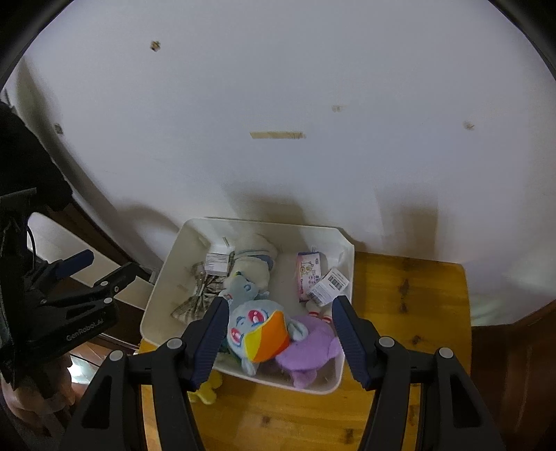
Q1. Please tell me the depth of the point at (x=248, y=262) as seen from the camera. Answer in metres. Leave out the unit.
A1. 0.358

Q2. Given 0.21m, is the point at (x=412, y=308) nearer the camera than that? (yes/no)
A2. No

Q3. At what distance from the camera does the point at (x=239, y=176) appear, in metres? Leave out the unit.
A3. 0.303

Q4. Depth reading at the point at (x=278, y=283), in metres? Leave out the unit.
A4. 0.359

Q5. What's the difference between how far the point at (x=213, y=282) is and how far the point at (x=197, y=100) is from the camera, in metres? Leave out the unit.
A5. 0.172

